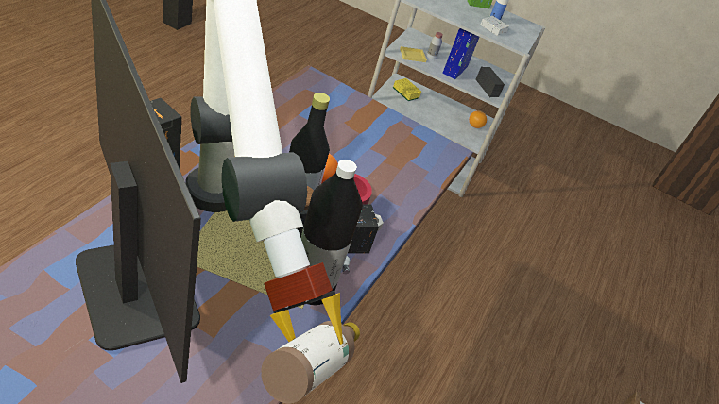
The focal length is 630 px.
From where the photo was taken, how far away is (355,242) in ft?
4.187

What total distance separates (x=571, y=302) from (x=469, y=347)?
56.5 centimetres

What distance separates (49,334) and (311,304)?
43.9 cm

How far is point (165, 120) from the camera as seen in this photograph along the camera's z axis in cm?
114.5

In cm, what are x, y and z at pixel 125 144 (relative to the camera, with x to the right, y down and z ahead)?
(-35.0, -8.5, 95.0)

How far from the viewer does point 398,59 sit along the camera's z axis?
263.4 centimetres

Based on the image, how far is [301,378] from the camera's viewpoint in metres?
0.768

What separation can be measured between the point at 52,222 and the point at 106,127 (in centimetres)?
133.3

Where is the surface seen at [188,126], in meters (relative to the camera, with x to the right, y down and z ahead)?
(-0.749, -0.329, 2.782)

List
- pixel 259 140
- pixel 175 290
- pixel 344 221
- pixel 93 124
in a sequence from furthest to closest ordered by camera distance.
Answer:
pixel 93 124
pixel 344 221
pixel 259 140
pixel 175 290

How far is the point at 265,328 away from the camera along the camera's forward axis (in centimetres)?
112.1

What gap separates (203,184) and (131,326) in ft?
1.104

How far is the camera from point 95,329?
103.2cm

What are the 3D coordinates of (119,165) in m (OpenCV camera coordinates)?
(-0.352, -0.053, 0.934)

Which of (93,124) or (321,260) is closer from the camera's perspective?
(321,260)

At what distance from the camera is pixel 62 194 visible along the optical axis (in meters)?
2.336

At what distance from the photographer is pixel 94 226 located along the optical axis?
3.932 feet

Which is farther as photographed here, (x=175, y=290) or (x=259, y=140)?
(x=259, y=140)

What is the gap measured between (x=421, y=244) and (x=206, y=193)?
4.726ft

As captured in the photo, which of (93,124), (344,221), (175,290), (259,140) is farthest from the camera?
(93,124)

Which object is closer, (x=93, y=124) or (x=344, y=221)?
(x=344, y=221)

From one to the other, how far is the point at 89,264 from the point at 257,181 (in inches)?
18.60

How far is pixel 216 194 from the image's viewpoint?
1.283m
